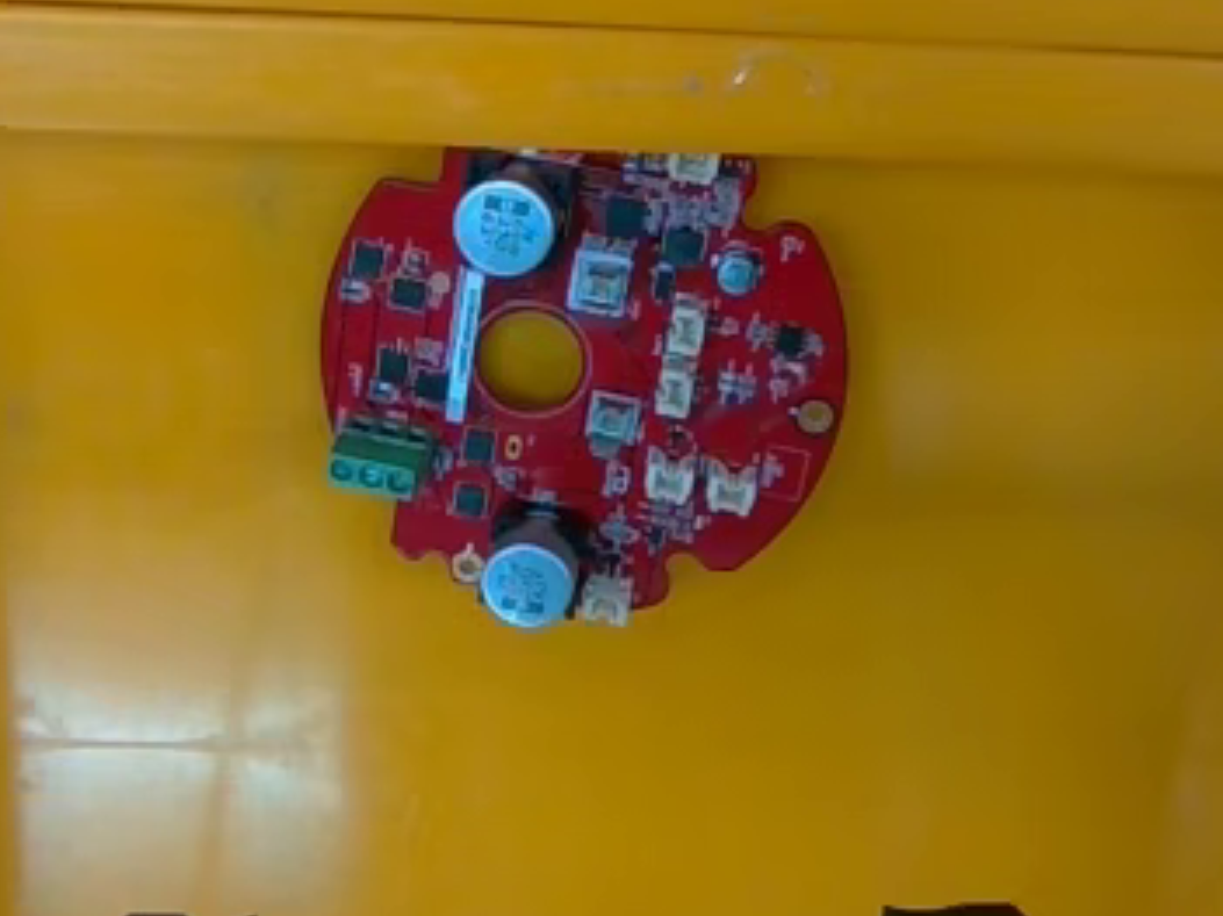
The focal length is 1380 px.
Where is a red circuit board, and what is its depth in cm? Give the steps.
Position in the image: (761, 398)
Edge pixels: (324, 380), (843, 391)
Span in pixels = sqrt((843 - 324)**2 + (391 - 380)**2) = 519 px
Actual span ~ 9.1 cm
Distance = focal length * actual span / span in pixels = 1380 * 9.1 / 519 = 24.2 cm
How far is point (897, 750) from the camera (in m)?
0.28
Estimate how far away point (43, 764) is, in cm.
27.2
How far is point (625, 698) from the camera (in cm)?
27.4
